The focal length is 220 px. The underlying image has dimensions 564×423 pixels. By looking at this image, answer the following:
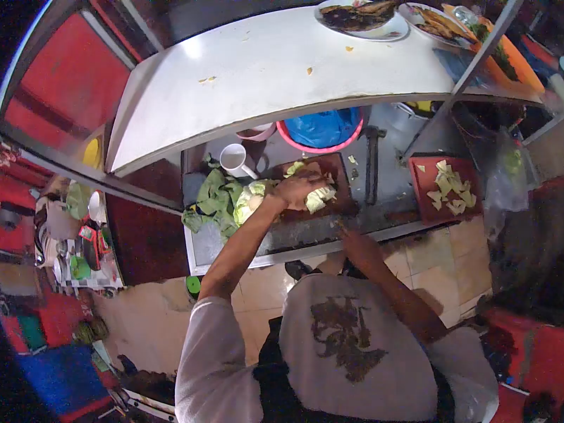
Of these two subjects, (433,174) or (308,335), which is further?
(433,174)

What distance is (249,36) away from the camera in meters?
0.359

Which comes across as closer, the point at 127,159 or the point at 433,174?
the point at 127,159

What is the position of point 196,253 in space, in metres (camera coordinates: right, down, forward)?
(-0.276, 0.134, 0.654)

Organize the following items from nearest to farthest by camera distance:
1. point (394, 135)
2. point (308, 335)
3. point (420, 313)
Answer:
point (308, 335)
point (420, 313)
point (394, 135)

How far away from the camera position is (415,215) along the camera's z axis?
0.551 meters

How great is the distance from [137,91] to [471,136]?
990mm

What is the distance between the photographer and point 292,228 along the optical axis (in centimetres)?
60.8

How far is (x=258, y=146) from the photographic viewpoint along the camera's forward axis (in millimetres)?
669

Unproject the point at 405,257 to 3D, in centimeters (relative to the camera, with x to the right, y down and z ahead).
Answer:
(80.2, 31.3, 124.5)

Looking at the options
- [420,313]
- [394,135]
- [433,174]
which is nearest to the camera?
[420,313]

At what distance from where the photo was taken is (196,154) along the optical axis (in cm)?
70.7

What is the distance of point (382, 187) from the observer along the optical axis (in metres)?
0.579

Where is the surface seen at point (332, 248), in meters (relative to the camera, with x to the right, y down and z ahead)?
(0.144, 0.106, 0.605)

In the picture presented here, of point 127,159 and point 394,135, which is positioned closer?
point 127,159

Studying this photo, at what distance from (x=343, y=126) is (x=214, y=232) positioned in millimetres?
490

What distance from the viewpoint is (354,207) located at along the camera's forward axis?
58.6 centimetres

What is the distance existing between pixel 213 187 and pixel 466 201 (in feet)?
2.570

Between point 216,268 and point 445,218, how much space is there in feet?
2.127

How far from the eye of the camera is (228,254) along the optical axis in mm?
405

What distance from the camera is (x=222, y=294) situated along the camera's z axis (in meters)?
0.345

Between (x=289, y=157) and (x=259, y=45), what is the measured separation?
1.517ft

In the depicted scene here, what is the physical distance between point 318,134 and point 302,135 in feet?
0.141
